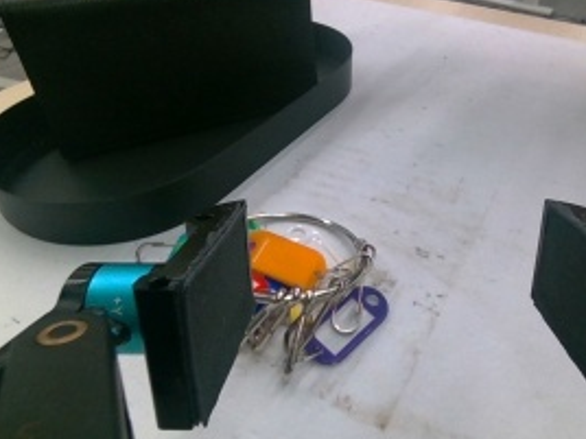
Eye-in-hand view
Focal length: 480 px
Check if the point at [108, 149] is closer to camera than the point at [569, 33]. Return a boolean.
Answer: true
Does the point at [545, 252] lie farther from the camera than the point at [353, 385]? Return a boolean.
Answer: false
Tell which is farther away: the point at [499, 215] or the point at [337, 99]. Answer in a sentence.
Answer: It would be the point at [337, 99].
